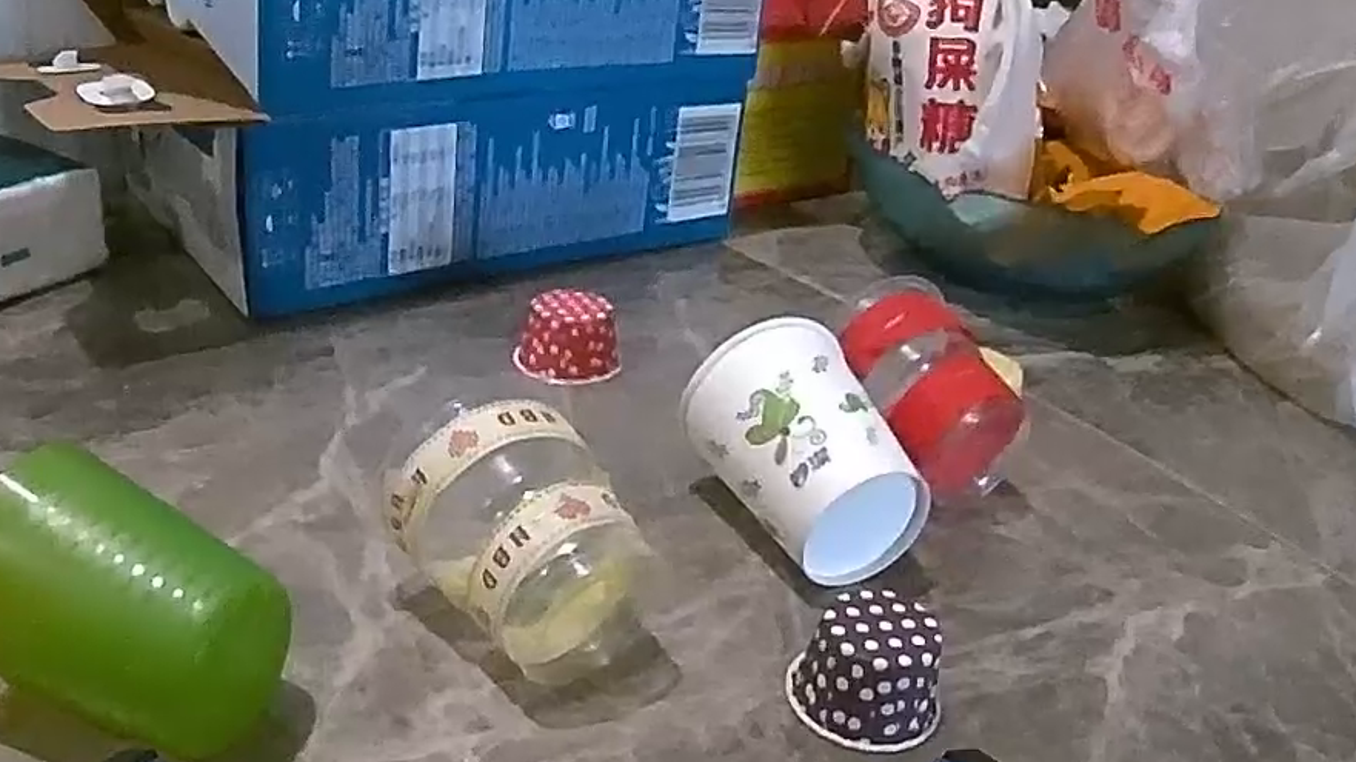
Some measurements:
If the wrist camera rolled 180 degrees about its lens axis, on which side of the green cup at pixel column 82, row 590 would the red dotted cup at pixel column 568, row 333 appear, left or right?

left

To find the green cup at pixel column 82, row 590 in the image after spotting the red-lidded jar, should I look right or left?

left

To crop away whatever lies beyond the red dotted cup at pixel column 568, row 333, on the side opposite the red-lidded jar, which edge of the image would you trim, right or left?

left

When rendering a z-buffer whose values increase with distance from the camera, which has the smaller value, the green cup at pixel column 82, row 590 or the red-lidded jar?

the green cup

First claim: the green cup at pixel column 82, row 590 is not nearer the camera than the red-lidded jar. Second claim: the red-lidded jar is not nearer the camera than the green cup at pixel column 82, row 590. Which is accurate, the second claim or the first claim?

the second claim

